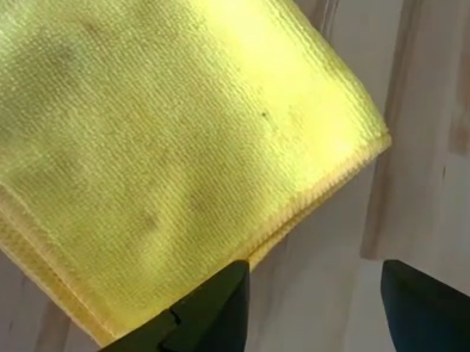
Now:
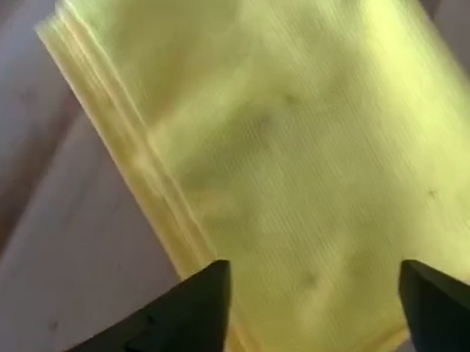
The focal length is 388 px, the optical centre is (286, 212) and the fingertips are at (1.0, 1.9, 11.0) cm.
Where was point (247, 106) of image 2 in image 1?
[37, 39]
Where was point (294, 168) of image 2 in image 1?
[110, 106]
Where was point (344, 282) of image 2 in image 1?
[185, 217]
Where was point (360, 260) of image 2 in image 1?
[201, 192]
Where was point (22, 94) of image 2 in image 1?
out of view
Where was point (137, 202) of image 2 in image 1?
out of view
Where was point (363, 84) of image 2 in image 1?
[176, 5]
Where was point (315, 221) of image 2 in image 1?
[144, 159]
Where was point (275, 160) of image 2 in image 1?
[86, 99]
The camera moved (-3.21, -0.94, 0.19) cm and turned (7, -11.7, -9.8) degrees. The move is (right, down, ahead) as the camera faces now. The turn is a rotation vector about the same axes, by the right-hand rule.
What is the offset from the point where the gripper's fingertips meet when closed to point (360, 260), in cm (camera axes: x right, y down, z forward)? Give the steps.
In image 1: (201, 192)
Lens distortion: small
Without the rotation = (201, 192) rotated by (-7, 11.7, 9.8) degrees = (282, 232)
Shift in x = 282 - 360 = -78 px
Pixels from centre = 282 - 286 = -4 px
Depth = (focal length * move right - pixels from centre * move ahead) / shift = (388 * (-3.21) - (-4) * 0.19) / (-78) = (-1245.48 - (-0.76)) / (-78) = -1244.72 / (-78) = 16.0 cm
Right of the camera = (x - centre x) * depth / focal length = (360 - 286) * 16.0 / 388 = 3.1 cm
Down from the camera = (y - centre y) * depth / focal length = (260 - 212) * 16.0 / 388 = 2.0 cm
From the fingertips = (right, down, depth) - fingertips = (3.1, 2.0, 16.0) - (1.0, 1.9, 11.0) = (2.1, 0.1, 5.0) cm
Between the fingers? no
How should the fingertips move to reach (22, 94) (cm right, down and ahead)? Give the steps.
In image 1: out of view, so can't triangulate
Depth: about 16.1 cm
Right of the camera = (x - centre x) * depth / focal length = (22 - 286) * 16.1 / 388 = -11.0 cm
Down from the camera = (y - centre y) * depth / focal length = (94 - 212) * 16.1 / 388 = -4.9 cm
From the fingertips = (right, down, depth) - fingertips = (-11.0, -4.9, 16.1) - (1.0, 1.9, 11.0) = (-12.0, -6.8, 5.1) cm
Between the fingers? no
